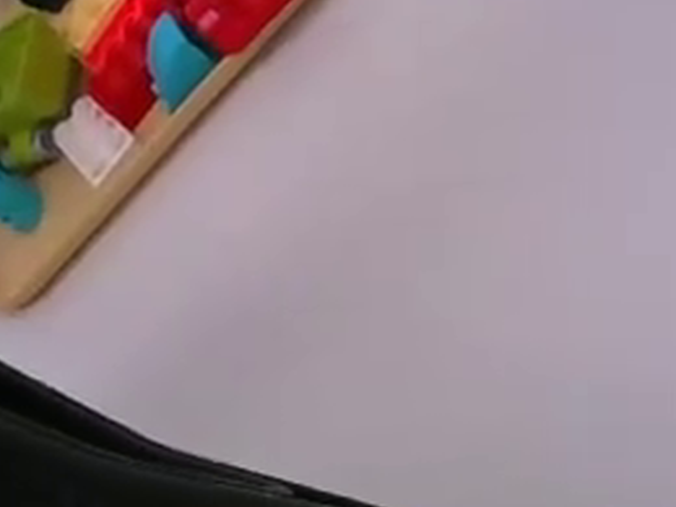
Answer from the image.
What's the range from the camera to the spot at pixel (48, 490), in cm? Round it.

about 10 cm

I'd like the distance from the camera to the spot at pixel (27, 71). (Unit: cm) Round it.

about 53 cm

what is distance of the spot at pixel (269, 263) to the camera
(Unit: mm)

about 419 mm

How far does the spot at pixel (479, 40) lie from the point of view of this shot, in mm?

about 404 mm

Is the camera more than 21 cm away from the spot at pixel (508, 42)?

yes

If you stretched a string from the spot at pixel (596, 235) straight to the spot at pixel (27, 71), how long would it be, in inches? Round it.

about 13 in

